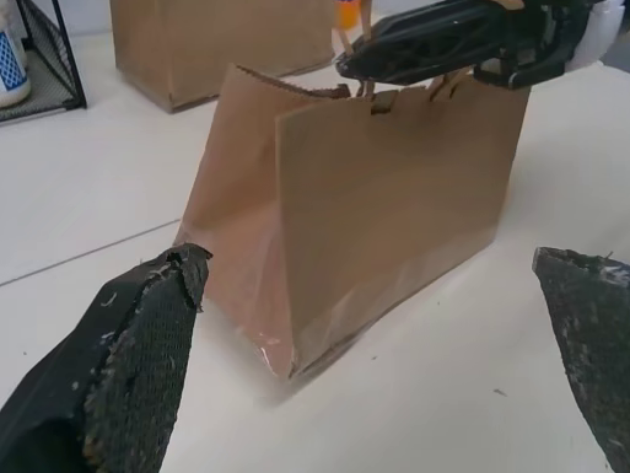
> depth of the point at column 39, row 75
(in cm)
51.7 centimeters or so.
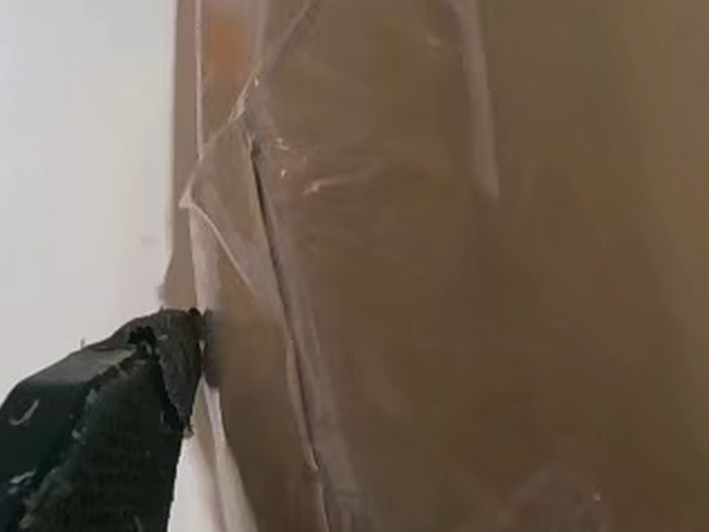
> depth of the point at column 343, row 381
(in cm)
8.9 centimeters or so.
